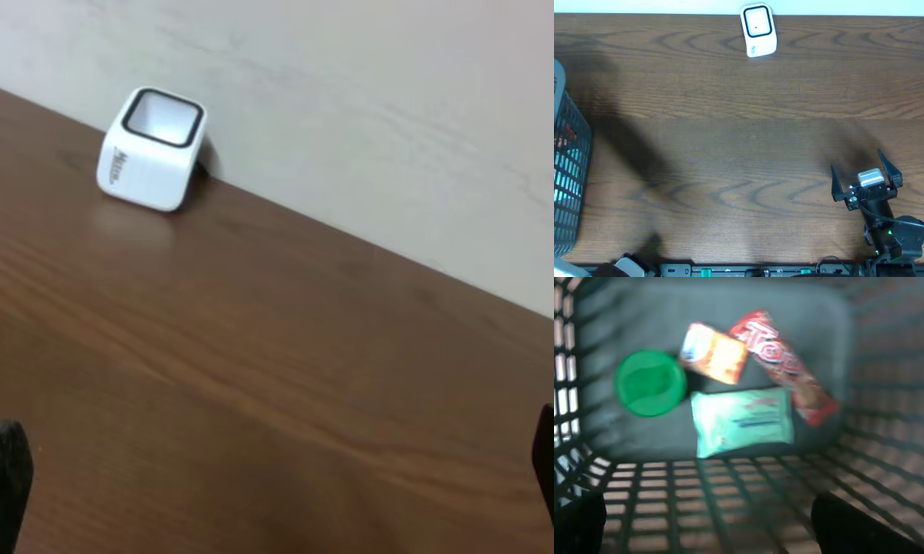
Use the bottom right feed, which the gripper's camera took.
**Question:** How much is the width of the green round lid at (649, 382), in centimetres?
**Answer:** Approximately 6.7 centimetres.

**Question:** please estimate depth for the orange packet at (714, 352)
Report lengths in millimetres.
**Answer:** Maybe 298 millimetres.

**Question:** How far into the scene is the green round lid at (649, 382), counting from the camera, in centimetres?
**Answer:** It's roughly 23.6 centimetres from the lens.

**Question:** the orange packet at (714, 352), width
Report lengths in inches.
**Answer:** Best guess: 2.2 inches.

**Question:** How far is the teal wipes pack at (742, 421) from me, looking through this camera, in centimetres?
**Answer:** 31.6 centimetres.

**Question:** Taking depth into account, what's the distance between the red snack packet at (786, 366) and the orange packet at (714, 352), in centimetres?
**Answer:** approx 9.8 centimetres

